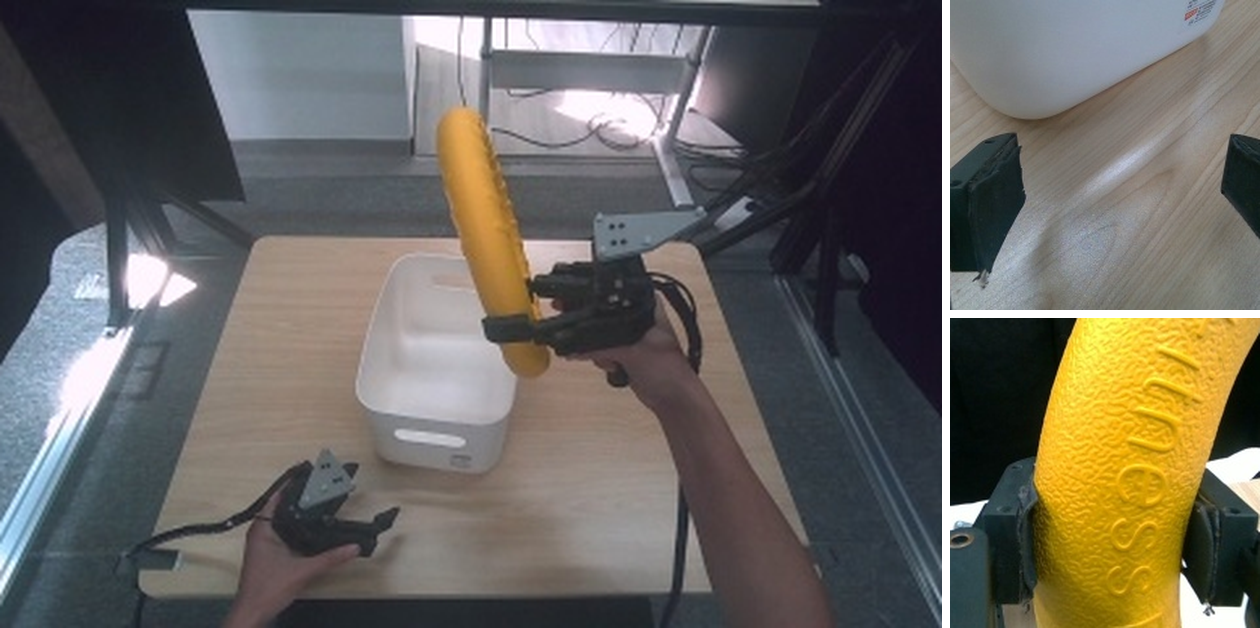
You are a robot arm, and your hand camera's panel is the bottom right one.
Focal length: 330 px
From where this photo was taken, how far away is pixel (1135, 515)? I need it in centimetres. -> 7.5 cm.
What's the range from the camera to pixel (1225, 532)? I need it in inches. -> Maybe 3.0 in.
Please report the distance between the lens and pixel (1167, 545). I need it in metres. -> Roughly 0.081 m from the viewpoint.
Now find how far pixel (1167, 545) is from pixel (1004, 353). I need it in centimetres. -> The distance is about 114.6 cm.
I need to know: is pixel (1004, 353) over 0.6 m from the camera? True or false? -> true
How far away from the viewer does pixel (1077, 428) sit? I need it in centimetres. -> Pixel (1077, 428) sits about 7.3 cm away.
